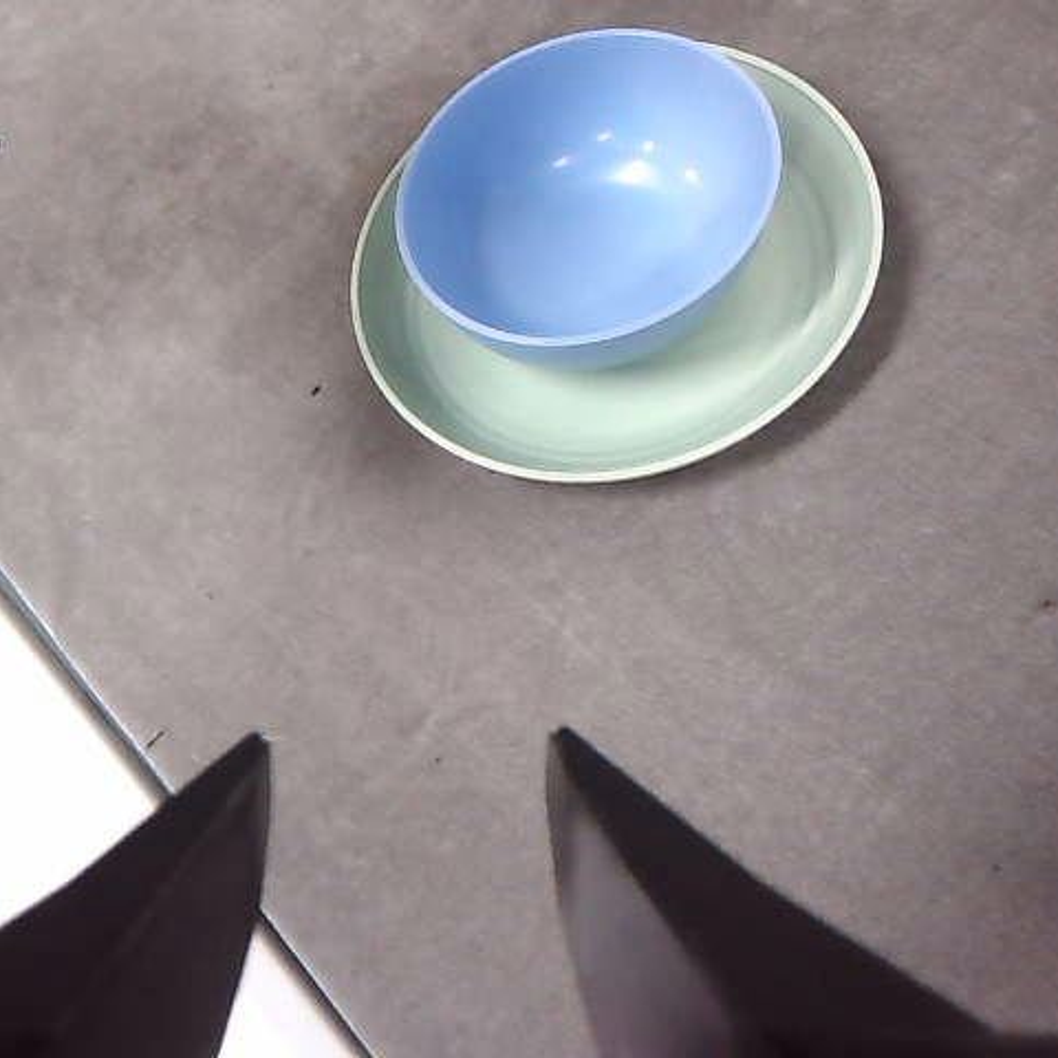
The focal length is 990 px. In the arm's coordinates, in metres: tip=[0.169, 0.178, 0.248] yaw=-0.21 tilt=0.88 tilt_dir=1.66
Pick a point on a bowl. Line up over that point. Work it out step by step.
Bowl: pixel (589, 186)
Going straight down, the gripper lands at: (630, 919)
Offset right in the picture ~ 0.011 m (measured in the arm's xy plane; from this camera angle, the point appears left of the landing spot)
Offset up in the picture ~ 0.275 m
Picture right, in the arm's axes = (cos(yaw), sin(yaw)) = (cos(-0.21), sin(-0.21)) = (0.978, -0.208)
Picture up, in the arm's axes = (-sin(yaw), cos(yaw)) = (0.208, 0.978)
Move = offset right * picture right + offset up * picture up = 0.011 * (0.978, -0.208) + 0.275 * (0.208, 0.978) = (0.068, 0.267) m
Goal = tip + move = (0.169, 0.178) + (0.068, 0.267) = (0.237, 0.445) m
Distance to move = sqrt(0.068**2 + 0.267**2) = 0.276 m
Already lined up (within 0.02 m)? 0.276 >= 0.02, so no
